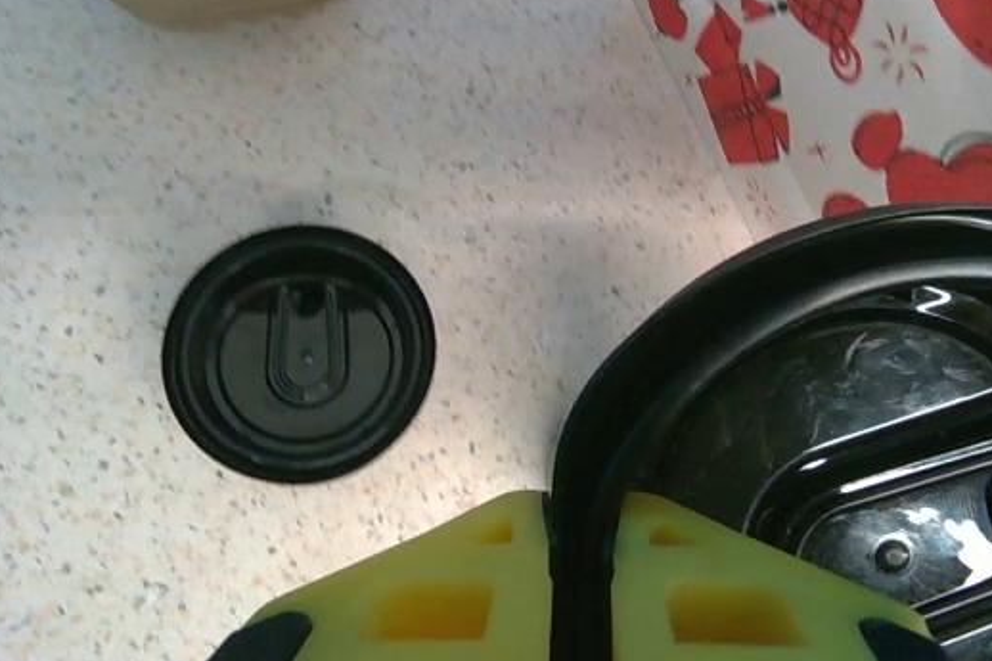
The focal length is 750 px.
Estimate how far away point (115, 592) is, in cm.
27.1
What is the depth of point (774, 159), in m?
0.336
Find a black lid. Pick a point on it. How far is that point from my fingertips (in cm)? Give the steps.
Where the fingertips would meet: at (582, 535), depth ≈ 9.3 cm
Black lid: at (301, 334), depth ≈ 27.1 cm
Ahead = object depth - fingertip depth = 27.1 - 9.3 = 17.8 cm
Right of the fingertips ≈ -10.0 cm
Down from the fingertips ≈ -0.8 cm
Straight-line distance = √(ahead² + right² + down²) = √(17.8² + (-10.0)² + (-0.8)²) = 20.4 cm
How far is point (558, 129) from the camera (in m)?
0.365
